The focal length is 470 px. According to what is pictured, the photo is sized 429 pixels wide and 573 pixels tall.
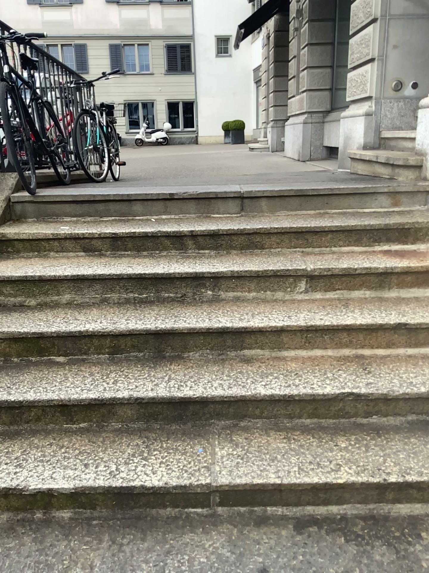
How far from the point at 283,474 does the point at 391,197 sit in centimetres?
204

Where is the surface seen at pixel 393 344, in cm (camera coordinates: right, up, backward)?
(86, -31, -228)

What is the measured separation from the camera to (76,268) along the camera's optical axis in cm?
268

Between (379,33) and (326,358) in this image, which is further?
(379,33)

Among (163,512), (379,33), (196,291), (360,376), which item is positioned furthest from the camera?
(379,33)

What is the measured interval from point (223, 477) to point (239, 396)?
38 centimetres

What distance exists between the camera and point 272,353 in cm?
229

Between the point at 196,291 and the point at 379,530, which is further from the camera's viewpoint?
the point at 196,291

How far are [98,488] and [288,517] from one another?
73 centimetres

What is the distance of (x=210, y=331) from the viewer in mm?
2377

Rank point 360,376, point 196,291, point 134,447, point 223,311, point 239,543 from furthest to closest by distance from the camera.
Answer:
point 196,291 > point 223,311 > point 360,376 > point 134,447 > point 239,543

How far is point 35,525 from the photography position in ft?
5.81

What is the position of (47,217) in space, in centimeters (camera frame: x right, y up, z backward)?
(-110, 42, -314)

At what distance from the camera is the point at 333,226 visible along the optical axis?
291 centimetres

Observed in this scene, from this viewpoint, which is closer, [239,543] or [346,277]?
[239,543]

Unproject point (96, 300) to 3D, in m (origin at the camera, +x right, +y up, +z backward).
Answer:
(-0.63, -0.11, -2.56)

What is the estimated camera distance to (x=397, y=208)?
2977 mm

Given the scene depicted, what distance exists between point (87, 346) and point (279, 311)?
986 millimetres

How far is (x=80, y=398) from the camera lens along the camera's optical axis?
2.10 meters

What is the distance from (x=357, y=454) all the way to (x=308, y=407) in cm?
30

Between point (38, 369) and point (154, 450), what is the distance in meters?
0.73

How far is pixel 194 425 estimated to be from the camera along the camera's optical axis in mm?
2045

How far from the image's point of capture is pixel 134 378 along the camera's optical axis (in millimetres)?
2182
